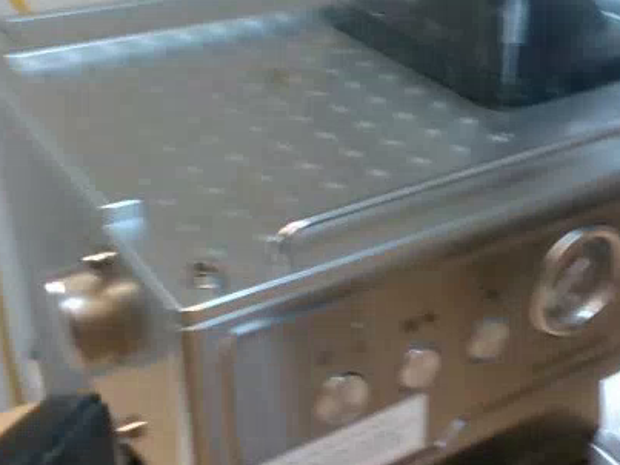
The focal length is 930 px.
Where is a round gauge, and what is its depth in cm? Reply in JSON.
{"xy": [586, 265], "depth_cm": 34.0}
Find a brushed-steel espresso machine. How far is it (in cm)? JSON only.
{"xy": [351, 227], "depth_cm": 27.9}
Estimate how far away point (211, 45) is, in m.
0.422
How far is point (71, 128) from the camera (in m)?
0.344
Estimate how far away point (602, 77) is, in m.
0.389
